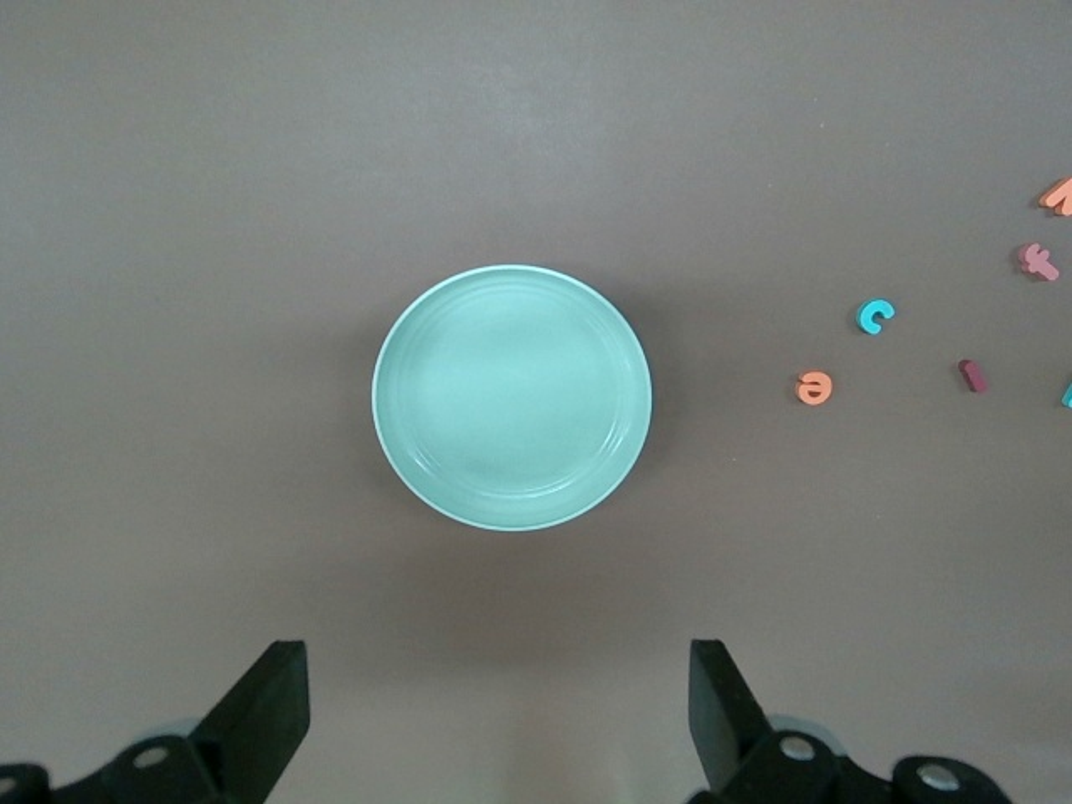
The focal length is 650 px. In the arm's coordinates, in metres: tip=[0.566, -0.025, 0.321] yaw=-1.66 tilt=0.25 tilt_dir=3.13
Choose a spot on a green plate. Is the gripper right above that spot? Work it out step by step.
Green plate: pixel (511, 381)
Spot straight below the gripper: (516, 347)
Offset right in the picture ≈ -0.005 m
Offset up in the picture ≈ -0.025 m
Picture right, in the arm's axes = (cos(yaw), sin(yaw)) = (cos(-1.66), sin(-1.66)) = (-0.089, -0.996)
Picture up, in the arm's axes = (-sin(yaw), cos(yaw)) = (0.996, -0.089)
Move = offset right × picture right + offset up × picture up = -0.005 × (-0.089, -0.996) + (-0.025) × (0.996, -0.089) = (-0.024, 0.007) m
Goal = tip + move = (0.566, -0.025) + (-0.024, 0.007) = (0.542, -0.018) m
Distance to move = √((-0.024)² + 0.007²) = 0.025 m
Lined up (within 0.02 m)? 0.025 ≥ 0.02, so no
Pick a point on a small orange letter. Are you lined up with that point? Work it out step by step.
Small orange letter: pixel (816, 386)
Spot straight below the gripper: (516, 347)
Offset right in the picture ≈ 0.223 m
Offset up in the picture ≈ -0.036 m
Picture right, in the arm's axes = (cos(yaw), sin(yaw)) = (cos(-1.66), sin(-1.66)) = (-0.089, -0.996)
Picture up, in the arm's axes = (-sin(yaw), cos(yaw)) = (0.996, -0.089)
Move = offset right × picture right + offset up × picture up = 0.223 × (-0.089, -0.996) + (-0.036) × (0.996, -0.089) = (-0.056, -0.219) m
Goal = tip + move = (0.566, -0.025) + (-0.056, -0.219) = (0.510, -0.244) m
Distance to move = √((-0.056)² + (-0.219)²) = 0.226 m
Lined up (within 0.02 m)? 0.226 ≥ 0.02, so no
